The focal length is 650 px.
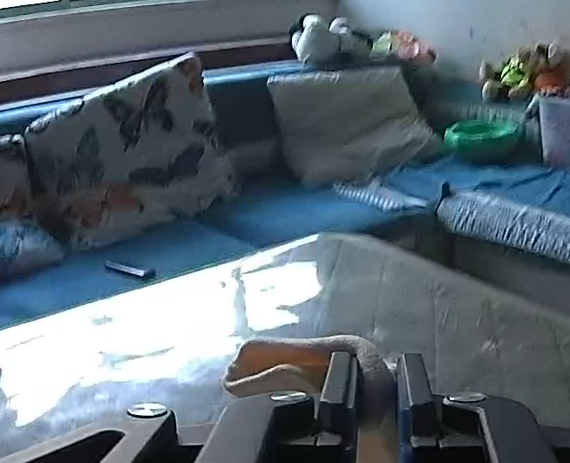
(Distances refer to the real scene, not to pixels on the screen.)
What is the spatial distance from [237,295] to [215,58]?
1.999m

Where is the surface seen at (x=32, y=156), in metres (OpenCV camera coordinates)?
(-0.746, -0.212, 1.788)

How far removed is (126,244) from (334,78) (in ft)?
3.247

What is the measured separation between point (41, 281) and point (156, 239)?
370 mm

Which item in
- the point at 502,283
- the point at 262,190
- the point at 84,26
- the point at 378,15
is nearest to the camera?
the point at 502,283

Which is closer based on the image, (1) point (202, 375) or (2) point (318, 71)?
(1) point (202, 375)

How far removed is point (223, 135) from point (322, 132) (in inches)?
13.71

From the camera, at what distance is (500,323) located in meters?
0.560

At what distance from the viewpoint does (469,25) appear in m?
2.490

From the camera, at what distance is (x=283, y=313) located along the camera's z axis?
617 millimetres

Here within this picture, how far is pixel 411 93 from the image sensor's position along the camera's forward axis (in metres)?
2.511

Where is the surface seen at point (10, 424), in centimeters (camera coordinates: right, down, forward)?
(-22.0, 15.0, 46.1)

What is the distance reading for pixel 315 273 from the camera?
2.297 feet

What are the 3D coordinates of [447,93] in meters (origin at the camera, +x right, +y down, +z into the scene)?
(0.639, -0.548, 2.466)

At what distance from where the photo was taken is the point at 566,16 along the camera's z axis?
6.881 feet

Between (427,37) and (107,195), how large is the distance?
62.95 inches

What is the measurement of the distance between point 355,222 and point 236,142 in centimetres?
62.1

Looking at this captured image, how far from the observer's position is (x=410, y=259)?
71.5 cm

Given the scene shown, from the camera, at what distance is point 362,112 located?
229.5cm

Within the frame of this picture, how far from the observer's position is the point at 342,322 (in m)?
0.591

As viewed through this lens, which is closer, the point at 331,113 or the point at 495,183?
the point at 495,183

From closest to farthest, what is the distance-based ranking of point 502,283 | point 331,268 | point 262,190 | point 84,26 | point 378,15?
1. point 331,268
2. point 502,283
3. point 262,190
4. point 84,26
5. point 378,15

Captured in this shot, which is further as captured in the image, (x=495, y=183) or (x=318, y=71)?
(x=318, y=71)
